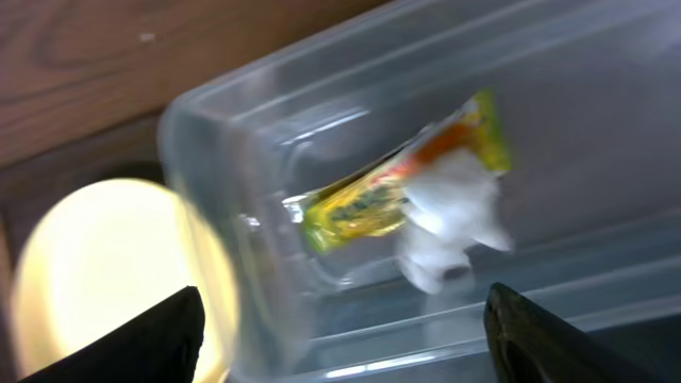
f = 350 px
> distance camera pixel column 325, row 314
[millimetres] Roughly is fine. Format: JSON
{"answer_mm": 237}
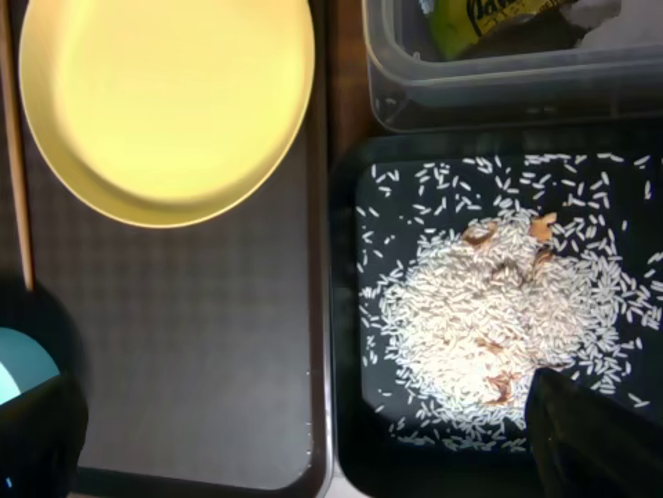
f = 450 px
> distance camera pixel column 413, row 439
[millimetres] Roughly is fine. Format: JSON
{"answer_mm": 271}
